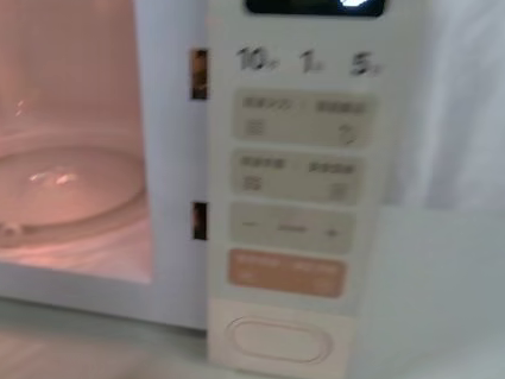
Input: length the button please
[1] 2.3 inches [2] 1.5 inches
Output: 1
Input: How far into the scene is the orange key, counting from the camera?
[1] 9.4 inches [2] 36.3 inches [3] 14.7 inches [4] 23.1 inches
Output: 1
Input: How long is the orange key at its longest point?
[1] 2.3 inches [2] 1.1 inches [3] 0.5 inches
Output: 1
